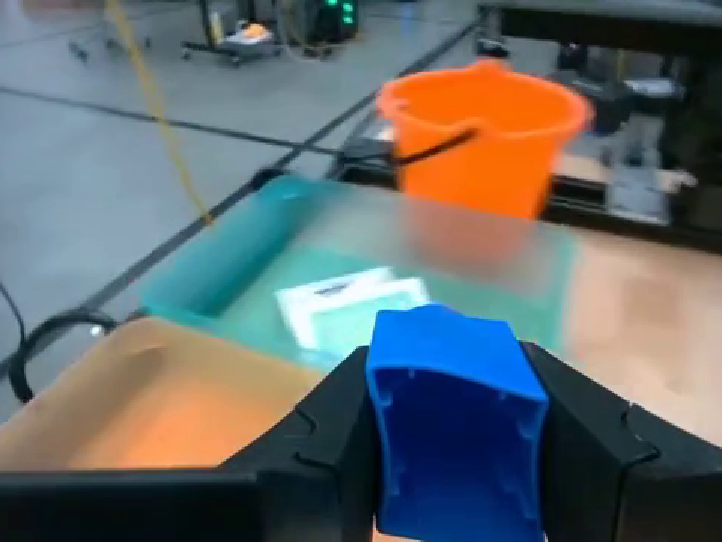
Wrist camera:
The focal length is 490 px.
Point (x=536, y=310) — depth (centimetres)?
approx. 37.2 centimetres
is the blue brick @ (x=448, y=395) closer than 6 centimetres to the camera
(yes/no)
no
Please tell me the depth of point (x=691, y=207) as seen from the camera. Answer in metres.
approx. 0.427 metres
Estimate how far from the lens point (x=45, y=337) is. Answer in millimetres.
approx. 1240 millimetres
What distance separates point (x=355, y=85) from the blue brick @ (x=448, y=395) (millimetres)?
approx. 3694 millimetres
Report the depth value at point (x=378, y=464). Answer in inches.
approx. 3.5 inches
